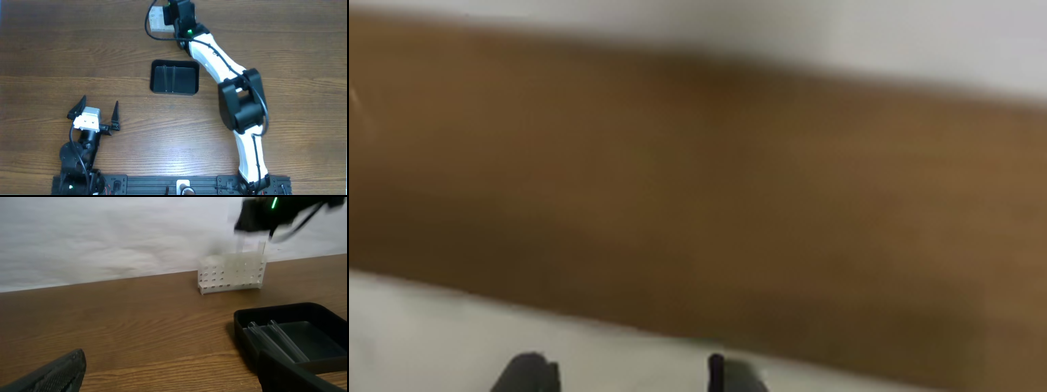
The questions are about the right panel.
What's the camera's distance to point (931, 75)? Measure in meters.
0.293 meters.

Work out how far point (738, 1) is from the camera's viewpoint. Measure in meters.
0.273 meters.

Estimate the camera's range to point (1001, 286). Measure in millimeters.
265 millimeters.

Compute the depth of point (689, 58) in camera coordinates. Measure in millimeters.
295 millimeters.

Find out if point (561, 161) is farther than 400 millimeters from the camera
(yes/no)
No.

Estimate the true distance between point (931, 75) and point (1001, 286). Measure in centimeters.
7.3 centimeters.

